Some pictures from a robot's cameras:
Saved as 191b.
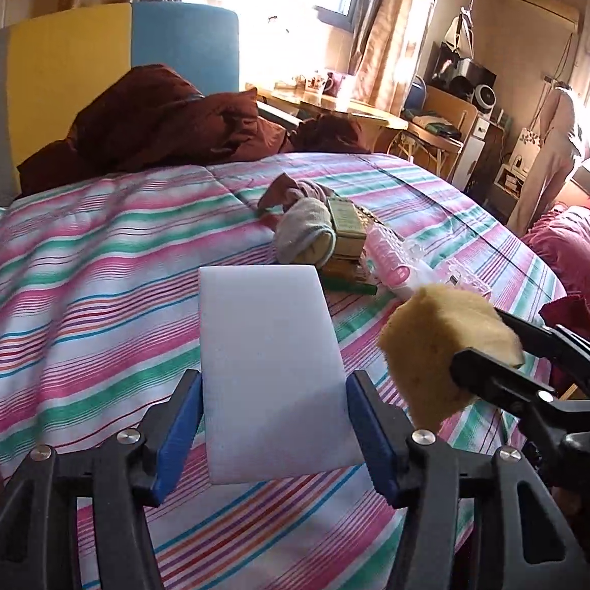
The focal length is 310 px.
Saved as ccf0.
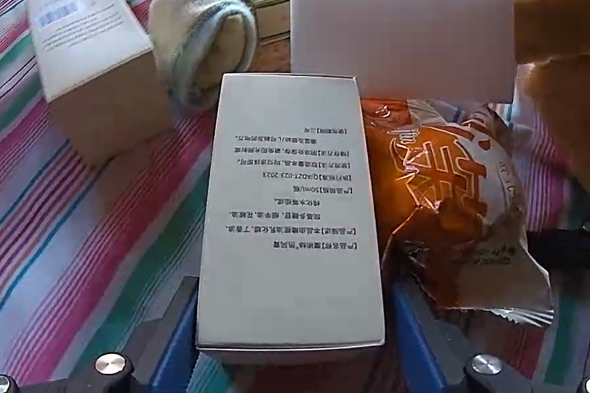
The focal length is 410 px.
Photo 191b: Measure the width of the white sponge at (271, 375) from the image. About 2.2 in
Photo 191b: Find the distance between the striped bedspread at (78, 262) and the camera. About 9.6 in
